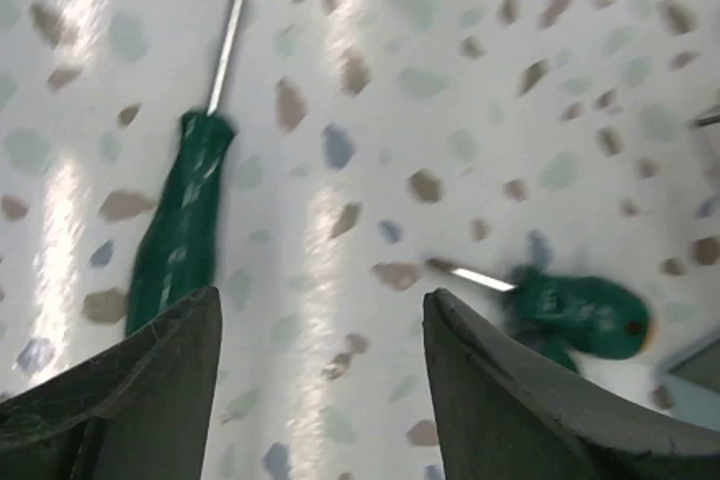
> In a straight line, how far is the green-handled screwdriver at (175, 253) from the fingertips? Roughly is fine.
approx 4 in
